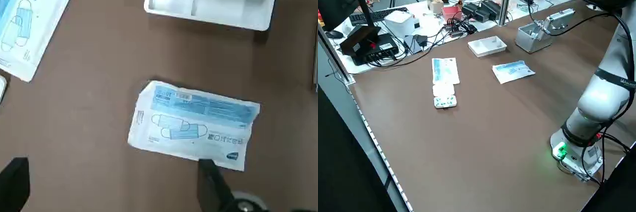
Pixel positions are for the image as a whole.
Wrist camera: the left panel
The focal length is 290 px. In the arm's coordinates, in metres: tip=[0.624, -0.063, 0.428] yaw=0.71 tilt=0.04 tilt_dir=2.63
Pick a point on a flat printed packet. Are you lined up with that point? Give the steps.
Flat printed packet: pixel (193, 125)
Spot straight below the gripper: (133, 77)
Offset right in the picture ~ 0.121 m
Offset up in the picture ~ -0.096 m
Picture right, in the arm's axes = (cos(yaw), sin(yaw)) = (cos(0.71), sin(0.71)) = (0.758, 0.652)
Picture up, in the arm's axes = (-sin(yaw), cos(yaw)) = (-0.652, 0.758)
Move = offset right * picture right + offset up * picture up = 0.121 * (0.758, 0.652) + (-0.096) * (-0.652, 0.758) = (0.154, 0.006) m
Goal = tip + move = (0.624, -0.063) + (0.154, 0.006) = (0.778, -0.057) m
Length of the move = sqrt(0.154**2 + 0.006**2) = 0.154 m
Lined up (within 0.02 m)? 0.154 >= 0.02, so no
